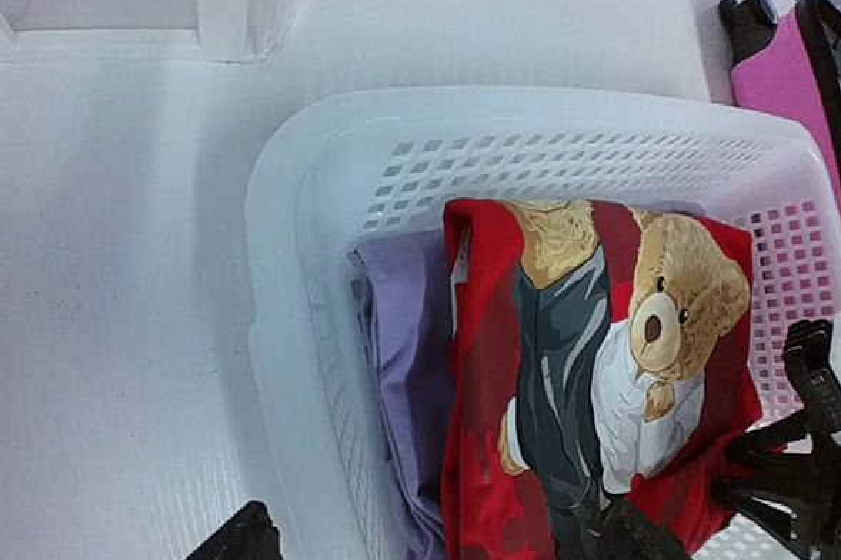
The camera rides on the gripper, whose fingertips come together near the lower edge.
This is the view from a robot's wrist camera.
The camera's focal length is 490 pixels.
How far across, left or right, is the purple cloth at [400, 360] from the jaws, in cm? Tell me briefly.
About 2 cm to the left, I think.

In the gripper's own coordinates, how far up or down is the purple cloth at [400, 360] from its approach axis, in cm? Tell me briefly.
Move the gripper 3 cm down.

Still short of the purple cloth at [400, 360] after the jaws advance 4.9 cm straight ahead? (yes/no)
yes

